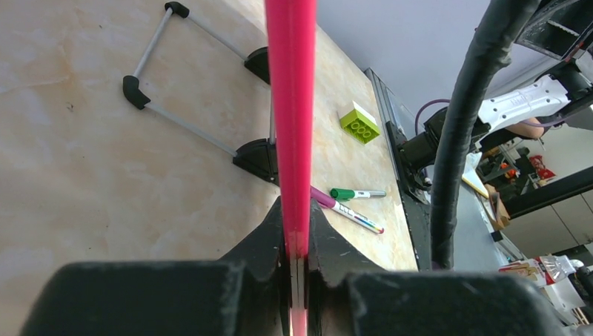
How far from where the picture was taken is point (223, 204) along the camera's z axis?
0.811ft

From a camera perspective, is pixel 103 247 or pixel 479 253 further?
pixel 479 253

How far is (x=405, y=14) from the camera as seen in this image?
2.453ft

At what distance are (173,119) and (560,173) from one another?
5.353m

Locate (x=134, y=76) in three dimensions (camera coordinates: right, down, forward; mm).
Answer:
(-124, -70, 242)

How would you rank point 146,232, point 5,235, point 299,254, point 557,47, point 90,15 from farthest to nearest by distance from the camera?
1. point 557,47
2. point 90,15
3. point 146,232
4. point 5,235
5. point 299,254

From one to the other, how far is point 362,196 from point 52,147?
0.332 m

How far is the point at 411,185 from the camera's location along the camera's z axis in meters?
0.588

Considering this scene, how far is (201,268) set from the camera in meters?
0.034

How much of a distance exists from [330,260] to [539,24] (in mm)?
339

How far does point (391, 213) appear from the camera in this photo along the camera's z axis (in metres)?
0.478

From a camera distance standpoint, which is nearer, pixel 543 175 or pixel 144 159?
pixel 144 159

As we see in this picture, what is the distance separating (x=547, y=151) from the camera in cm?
441.5

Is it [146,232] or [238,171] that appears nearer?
[146,232]

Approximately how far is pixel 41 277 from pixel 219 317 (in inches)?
6.38

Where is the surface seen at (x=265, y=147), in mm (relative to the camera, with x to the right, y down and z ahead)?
(-27, -18, 277)

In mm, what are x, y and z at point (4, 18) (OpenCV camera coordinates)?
(-176, -91, 192)

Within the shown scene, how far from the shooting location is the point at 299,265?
3.31 inches

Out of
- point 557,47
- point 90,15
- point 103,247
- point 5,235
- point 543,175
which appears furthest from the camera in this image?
point 543,175

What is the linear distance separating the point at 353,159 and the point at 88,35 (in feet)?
1.160

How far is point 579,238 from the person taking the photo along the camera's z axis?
356.8 cm

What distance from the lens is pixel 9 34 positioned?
18.9 cm

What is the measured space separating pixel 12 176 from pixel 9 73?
6.6 centimetres
